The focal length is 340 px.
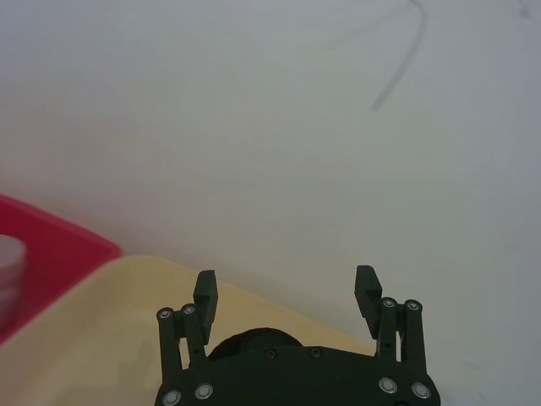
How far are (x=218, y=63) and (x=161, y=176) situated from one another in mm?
149

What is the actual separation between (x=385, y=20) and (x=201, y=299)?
1.021 feet

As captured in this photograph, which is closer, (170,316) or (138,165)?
(170,316)

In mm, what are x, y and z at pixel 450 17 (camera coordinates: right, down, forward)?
(169, -175, 312)

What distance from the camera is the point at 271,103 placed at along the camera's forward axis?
0.355 m

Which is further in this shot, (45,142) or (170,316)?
(45,142)

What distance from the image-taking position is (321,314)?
1.429 feet

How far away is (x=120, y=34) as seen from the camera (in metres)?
0.357

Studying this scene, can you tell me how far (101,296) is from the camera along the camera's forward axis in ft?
1.157

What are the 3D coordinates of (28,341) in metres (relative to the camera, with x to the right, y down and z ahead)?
(-0.190, 0.109, 0.258)

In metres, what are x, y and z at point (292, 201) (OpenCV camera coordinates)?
(0.025, -0.001, 0.389)

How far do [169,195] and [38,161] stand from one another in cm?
18.1

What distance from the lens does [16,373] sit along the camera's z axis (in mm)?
260

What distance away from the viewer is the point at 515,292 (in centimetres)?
38.5

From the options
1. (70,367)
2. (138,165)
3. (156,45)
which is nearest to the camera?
(70,367)

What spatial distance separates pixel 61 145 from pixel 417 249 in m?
0.452

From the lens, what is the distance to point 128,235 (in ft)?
1.461

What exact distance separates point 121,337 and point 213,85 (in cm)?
28.8

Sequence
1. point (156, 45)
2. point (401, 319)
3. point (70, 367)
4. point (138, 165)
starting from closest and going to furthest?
point (401, 319), point (70, 367), point (156, 45), point (138, 165)

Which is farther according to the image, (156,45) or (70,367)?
(156,45)

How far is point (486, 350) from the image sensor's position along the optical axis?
0.418 m

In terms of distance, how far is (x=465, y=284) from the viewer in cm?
39.4

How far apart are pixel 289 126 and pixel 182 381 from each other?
29.6 cm
